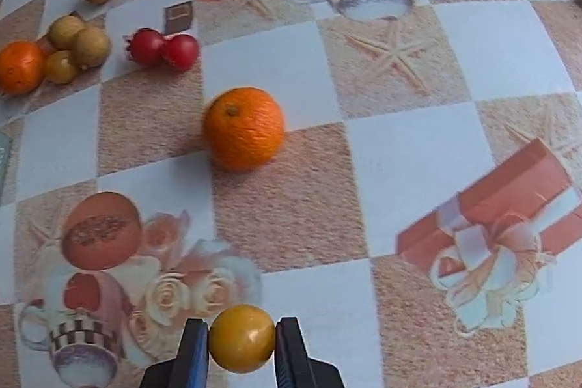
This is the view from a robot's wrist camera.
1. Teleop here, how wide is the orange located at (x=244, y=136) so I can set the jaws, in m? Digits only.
0.035
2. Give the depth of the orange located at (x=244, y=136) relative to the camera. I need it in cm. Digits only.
15.8
